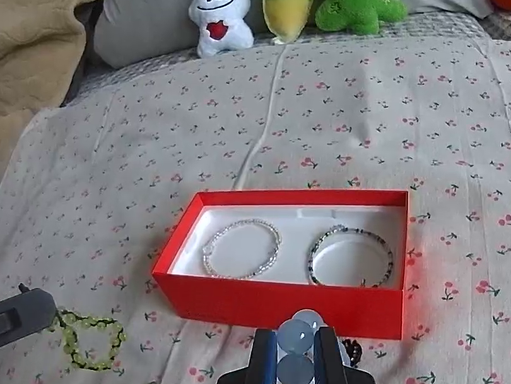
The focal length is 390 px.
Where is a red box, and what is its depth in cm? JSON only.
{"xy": [261, 304], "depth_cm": 25.9}
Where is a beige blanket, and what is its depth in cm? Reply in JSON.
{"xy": [2, 50], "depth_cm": 67.2}
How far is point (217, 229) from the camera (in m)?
0.318
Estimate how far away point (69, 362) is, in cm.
28.6
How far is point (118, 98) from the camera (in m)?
0.573
